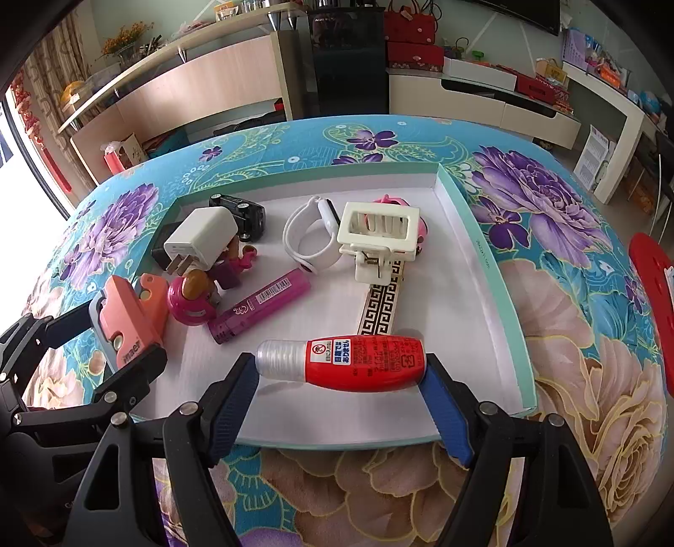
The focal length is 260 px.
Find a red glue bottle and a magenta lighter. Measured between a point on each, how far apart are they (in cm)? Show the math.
Red glue bottle: pixel (358, 364), depth ≈ 10.4 cm
Magenta lighter: pixel (261, 305), depth ≈ 17.4 cm
Difference in the image plane ≈ 6.4 cm
Depth difference = 17.4 - 10.4 = 7.0 cm
Distance = sqrt(difference in the image plane^2 + depth difference^2) = sqrt(6.4^2 + 7.0^2) = 9.5 cm
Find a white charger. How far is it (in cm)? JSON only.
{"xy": [202, 240], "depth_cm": 15.5}
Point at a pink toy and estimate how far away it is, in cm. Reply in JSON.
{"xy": [192, 297], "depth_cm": 15.6}
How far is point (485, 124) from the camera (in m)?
1.03
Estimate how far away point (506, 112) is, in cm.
92.1
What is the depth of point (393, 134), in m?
0.31
